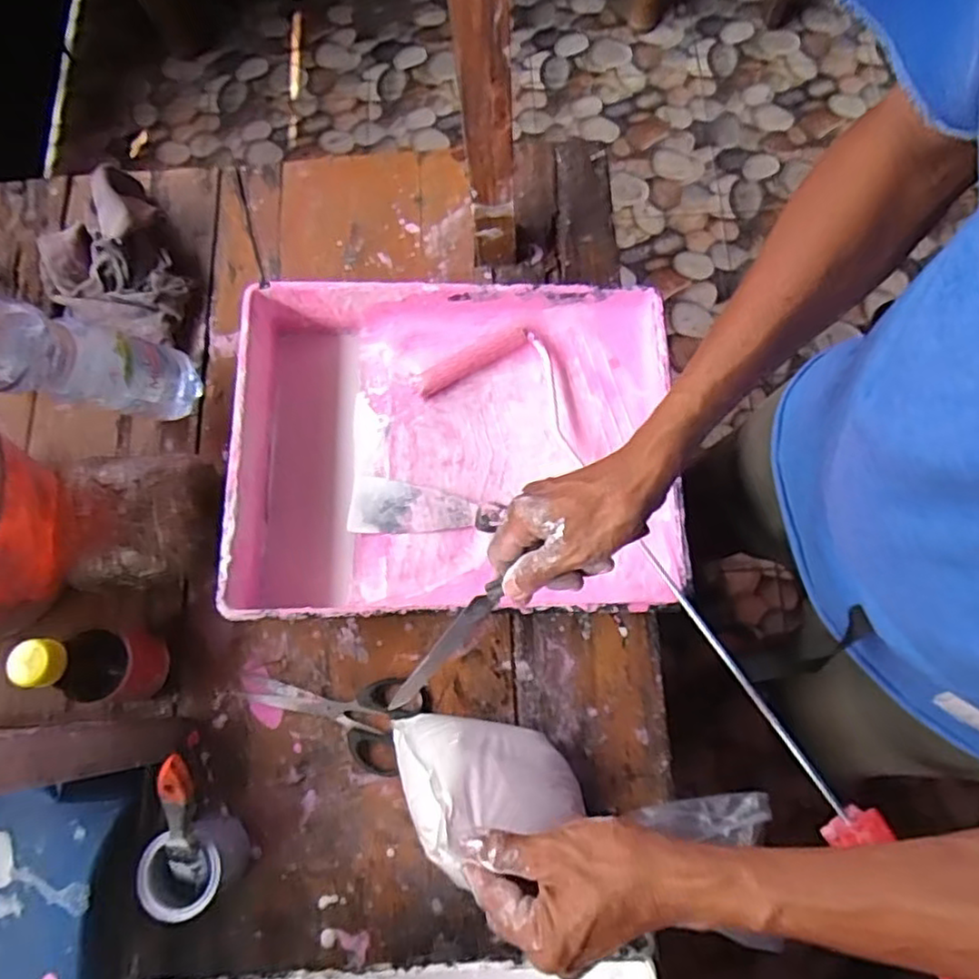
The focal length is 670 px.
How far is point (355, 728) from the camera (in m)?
0.53
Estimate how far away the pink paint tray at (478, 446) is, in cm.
55.9
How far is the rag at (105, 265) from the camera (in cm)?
62.5
